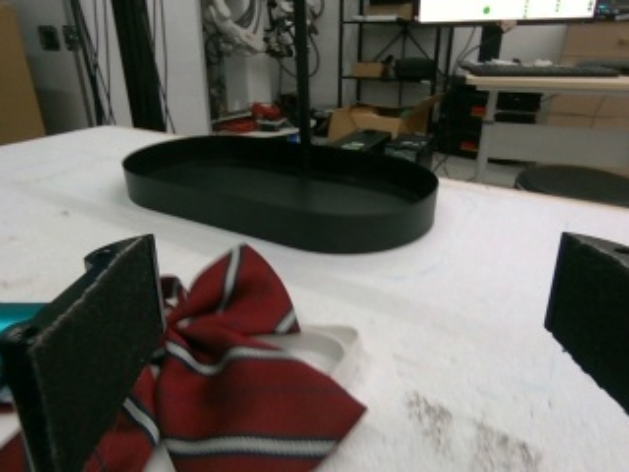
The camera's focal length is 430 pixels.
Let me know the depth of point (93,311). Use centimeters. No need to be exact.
About 7cm

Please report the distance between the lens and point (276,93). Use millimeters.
About 3456mm

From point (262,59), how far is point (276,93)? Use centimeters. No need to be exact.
About 36cm

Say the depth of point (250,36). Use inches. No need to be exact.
About 108in

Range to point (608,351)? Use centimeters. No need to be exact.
About 8cm

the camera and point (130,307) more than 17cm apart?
No

